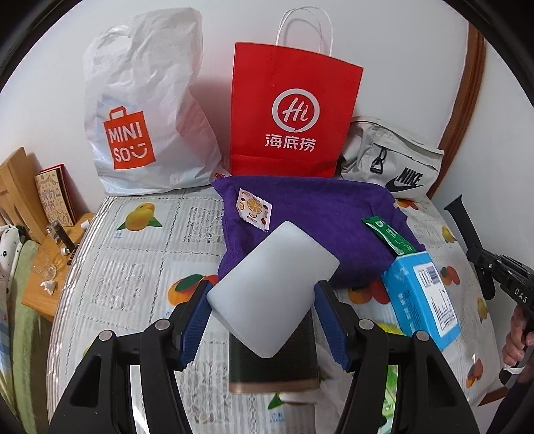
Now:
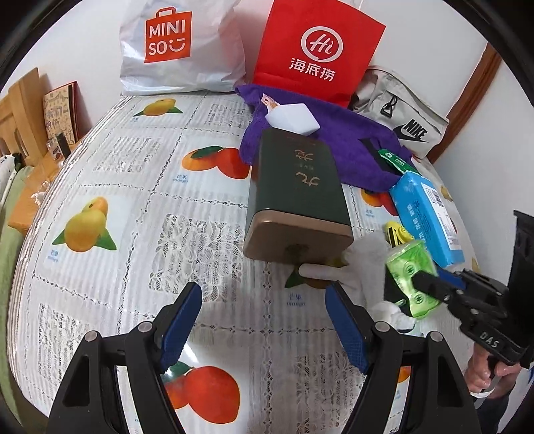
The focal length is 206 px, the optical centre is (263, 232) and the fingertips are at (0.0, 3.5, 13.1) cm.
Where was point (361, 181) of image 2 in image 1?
[350, 276]
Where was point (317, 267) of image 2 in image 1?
[295, 394]
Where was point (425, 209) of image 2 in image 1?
[415, 300]
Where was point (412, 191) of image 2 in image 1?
[403, 281]
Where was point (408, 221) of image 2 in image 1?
[399, 309]
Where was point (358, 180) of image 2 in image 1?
[347, 274]
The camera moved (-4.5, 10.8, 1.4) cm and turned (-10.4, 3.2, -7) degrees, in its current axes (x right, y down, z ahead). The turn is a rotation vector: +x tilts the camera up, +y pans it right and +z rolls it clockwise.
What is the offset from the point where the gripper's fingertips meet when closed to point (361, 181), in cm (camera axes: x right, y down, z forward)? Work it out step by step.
Match in image 1: (350, 276)
Lens distortion: too large to triangulate
Depth ≈ 26.5 cm
Right of the camera ≈ 14.0 cm
Down from the camera ≈ -7.2 cm
From the fingertips = (right, down, depth) - fingertips = (14.0, -7.2, 26.5) - (0.0, 3.5, 13.1) = (14.0, -10.7, 13.4) cm
If I closed now, would that point be between the fingertips? no
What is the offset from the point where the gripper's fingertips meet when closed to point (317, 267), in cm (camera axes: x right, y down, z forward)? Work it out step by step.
Match in image 1: (295, 394)
Lens distortion: too large to triangulate
Depth ≈ 18.1 cm
Right of the camera ≈ 4.9 cm
Down from the camera ≈ 3.3 cm
From the fingertips = (right, down, depth) - fingertips = (4.9, 3.3, 18.1) - (0.0, 3.5, 13.1) = (4.9, -0.2, 5.0) cm
If I closed now, would that point be between the fingertips? no
